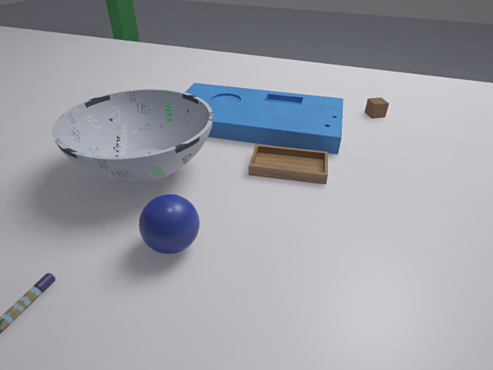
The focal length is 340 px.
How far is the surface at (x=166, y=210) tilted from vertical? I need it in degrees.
68
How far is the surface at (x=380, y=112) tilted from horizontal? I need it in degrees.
90
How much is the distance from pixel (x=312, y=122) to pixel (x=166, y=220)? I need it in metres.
0.22
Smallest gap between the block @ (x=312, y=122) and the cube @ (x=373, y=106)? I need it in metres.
0.03
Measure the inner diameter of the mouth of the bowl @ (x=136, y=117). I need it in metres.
0.13
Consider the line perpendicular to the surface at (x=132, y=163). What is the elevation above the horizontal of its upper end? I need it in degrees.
12
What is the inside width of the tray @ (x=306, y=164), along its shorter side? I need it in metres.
0.04
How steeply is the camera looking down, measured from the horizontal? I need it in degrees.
37
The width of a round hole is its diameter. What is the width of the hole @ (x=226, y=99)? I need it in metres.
0.04
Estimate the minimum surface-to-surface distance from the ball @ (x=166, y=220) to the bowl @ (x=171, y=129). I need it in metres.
0.03
